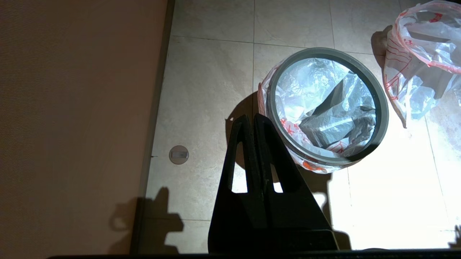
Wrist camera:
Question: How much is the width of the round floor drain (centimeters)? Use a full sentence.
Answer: The real width of the round floor drain is roughly 5.9 centimeters.

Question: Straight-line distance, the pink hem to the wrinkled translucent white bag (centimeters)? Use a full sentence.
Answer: The straight-line distance between the pink hem and the wrinkled translucent white bag is 45.1 centimeters.

